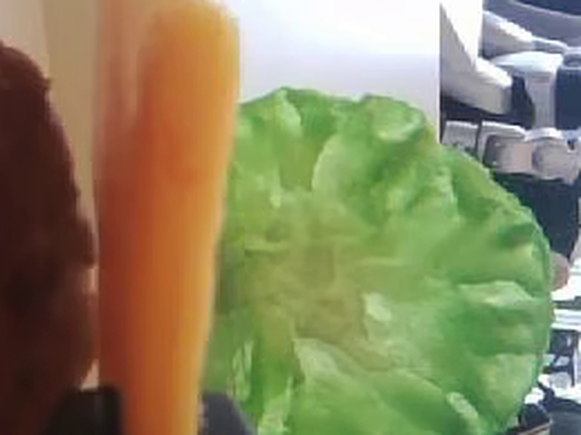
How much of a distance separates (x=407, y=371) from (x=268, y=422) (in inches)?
1.83

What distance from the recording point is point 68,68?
24.7 cm

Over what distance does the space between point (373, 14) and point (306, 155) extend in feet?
0.812

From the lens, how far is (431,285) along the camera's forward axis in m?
0.307

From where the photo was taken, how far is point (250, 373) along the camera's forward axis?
1.079ft

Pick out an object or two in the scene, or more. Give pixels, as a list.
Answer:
- cheese [160, 200]

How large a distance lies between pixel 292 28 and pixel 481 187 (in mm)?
152

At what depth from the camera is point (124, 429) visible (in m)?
0.097

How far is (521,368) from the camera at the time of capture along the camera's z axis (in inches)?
12.12

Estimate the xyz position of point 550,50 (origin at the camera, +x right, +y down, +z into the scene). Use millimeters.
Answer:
(350, -228, 1559)

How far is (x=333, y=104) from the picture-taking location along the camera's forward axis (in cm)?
29.5

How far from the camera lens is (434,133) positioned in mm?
291

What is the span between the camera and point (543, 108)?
1.463m

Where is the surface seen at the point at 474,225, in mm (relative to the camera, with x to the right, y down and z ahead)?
(47, 2, 298)

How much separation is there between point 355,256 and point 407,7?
1.047ft
